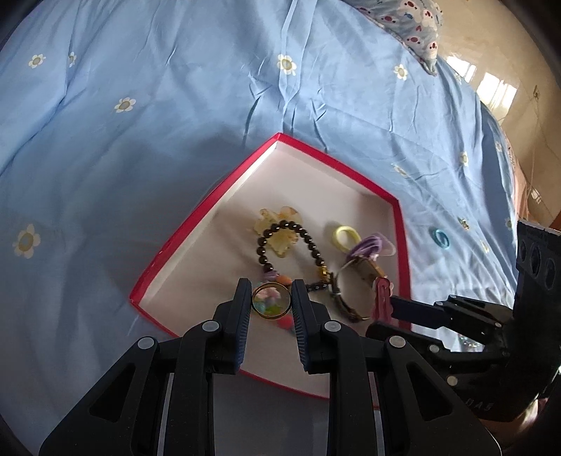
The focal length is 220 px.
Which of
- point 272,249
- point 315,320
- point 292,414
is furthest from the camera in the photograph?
point 272,249

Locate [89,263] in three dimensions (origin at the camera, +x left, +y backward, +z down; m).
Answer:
(0.163, -0.143, 0.030)

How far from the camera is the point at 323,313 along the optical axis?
3.52 inches

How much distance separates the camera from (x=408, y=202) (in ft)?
1.036

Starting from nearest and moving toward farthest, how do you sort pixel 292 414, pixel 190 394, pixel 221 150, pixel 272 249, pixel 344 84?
pixel 190 394 < pixel 292 414 < pixel 272 249 < pixel 221 150 < pixel 344 84

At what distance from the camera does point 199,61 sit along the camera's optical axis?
1.022 feet

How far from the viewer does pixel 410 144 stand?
1.413 ft

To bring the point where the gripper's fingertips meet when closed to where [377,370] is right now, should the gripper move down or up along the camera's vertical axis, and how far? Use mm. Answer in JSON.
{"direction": "down", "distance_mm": 19}

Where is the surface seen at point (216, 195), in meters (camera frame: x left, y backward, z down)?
(0.048, -0.184, -0.031)

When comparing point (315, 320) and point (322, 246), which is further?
point (322, 246)

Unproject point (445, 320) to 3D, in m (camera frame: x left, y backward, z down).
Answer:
(-0.137, -0.116, 0.070)

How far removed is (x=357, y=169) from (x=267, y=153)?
15.4 cm

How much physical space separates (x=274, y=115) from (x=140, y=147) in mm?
249

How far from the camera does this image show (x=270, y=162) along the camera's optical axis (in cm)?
28.2

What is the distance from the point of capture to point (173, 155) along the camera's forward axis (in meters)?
0.258

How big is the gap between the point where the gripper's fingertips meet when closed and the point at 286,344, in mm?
52

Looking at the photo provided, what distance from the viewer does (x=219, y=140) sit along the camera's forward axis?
312 mm

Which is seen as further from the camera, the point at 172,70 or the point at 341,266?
the point at 172,70

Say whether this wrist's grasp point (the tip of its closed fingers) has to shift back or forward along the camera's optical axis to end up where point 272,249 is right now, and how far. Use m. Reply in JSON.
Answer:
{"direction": "forward", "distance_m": 0.066}

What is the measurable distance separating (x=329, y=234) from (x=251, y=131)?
23.3 cm

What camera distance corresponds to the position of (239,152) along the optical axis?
1.011 feet

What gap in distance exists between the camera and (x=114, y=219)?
7.02 inches

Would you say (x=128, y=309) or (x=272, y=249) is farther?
(x=272, y=249)

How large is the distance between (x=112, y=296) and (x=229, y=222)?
125mm

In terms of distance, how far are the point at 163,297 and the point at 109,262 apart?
0.066m

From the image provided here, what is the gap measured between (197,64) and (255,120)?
176 mm

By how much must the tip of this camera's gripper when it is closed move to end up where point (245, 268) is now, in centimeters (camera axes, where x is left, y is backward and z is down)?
(2.0, -4.4, -0.4)
